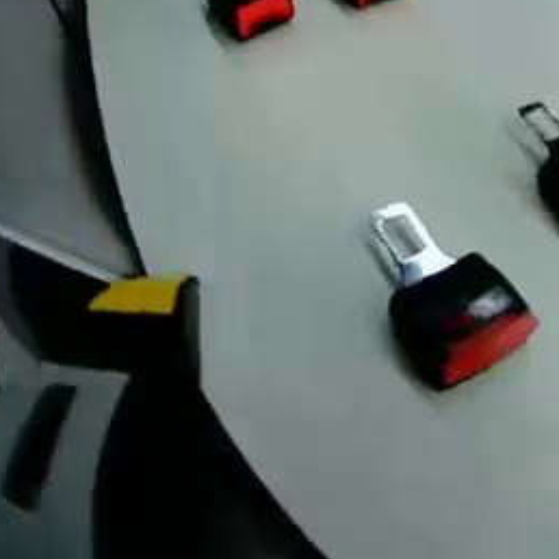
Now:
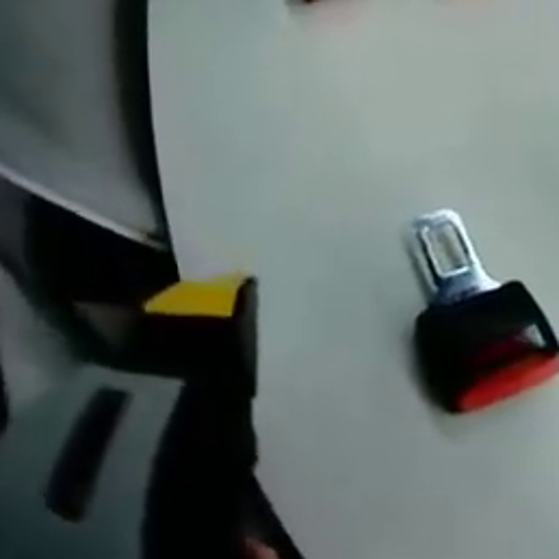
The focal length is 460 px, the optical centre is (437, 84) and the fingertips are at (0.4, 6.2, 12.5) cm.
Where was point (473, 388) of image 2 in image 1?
[453, 361]
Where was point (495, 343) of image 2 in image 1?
[465, 314]
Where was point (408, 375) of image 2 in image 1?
[389, 358]
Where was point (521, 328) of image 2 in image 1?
[488, 296]
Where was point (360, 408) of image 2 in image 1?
[347, 395]
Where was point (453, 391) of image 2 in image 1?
[435, 366]
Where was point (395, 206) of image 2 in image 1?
[346, 207]
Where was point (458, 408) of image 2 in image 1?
[443, 383]
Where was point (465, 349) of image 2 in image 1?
[437, 324]
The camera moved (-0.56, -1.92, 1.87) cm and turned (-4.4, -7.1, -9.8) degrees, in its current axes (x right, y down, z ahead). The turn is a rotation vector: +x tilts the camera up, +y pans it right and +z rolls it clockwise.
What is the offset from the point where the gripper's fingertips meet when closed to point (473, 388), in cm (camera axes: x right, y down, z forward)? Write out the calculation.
Same point in image 1: (453, 361)
Lens distortion: too large to triangulate
Depth ≈ 14.4 cm
Right of the camera ≈ 1.3 cm
Down from the camera ≈ 11.4 cm
From the fingertips = (right, down, depth) - fingertips = (1.3, 11.4, 14.4) - (0.4, 6.2, 12.5) = (0.9, 5.2, 1.9) cm
Would the fingertips close on that exact spot? no
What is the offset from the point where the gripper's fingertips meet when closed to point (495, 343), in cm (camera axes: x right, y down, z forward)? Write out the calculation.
Same point in image 1: (465, 314)
Lens distortion: too large to triangulate
Depth ≈ 15.4 cm
Right of the camera ≈ 2.2 cm
Down from the camera ≈ 9.8 cm
From the fingertips = (right, down, depth) - fingertips = (2.2, 9.8, 15.4) - (0.4, 6.2, 12.5) = (1.8, 3.6, 2.9) cm
Would the fingertips close on that exact spot? no
